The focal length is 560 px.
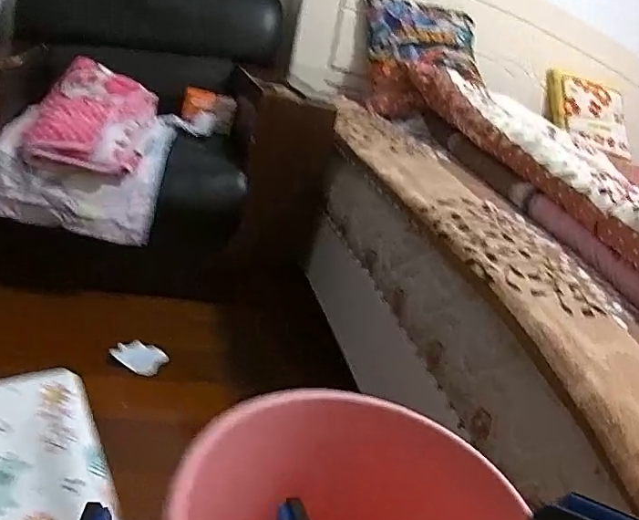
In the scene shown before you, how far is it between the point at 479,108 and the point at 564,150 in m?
0.27

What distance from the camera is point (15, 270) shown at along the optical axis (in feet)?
3.94

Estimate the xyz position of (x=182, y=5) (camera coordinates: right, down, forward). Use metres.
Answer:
(-0.362, -0.780, 1.535)

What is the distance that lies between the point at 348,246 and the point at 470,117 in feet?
1.44

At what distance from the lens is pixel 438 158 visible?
126.2 cm

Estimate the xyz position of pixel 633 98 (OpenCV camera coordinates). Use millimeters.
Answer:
(1400, -762, 2139)

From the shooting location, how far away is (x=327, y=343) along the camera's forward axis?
1.37 meters

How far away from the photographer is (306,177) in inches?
51.05

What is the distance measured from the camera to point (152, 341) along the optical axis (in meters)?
1.19

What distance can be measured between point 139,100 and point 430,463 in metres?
1.23

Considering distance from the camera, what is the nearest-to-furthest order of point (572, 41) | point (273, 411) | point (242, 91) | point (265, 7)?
point (273, 411)
point (242, 91)
point (265, 7)
point (572, 41)

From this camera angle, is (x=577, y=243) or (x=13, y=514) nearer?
(x=13, y=514)

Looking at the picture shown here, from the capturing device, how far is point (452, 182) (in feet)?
3.62

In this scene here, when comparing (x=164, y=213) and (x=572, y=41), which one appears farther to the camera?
(x=572, y=41)

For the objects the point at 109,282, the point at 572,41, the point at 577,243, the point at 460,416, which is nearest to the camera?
the point at 460,416

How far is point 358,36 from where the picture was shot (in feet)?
5.74

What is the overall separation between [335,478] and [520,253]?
1.922ft

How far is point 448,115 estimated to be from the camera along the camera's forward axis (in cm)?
138.5

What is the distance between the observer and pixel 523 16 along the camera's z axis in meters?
1.87

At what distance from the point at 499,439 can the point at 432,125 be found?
3.314 feet

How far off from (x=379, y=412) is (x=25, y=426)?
0.739ft

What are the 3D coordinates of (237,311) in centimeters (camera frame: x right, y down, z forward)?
(-20.4, 12.8, 138.6)

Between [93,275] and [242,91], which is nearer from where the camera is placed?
[93,275]
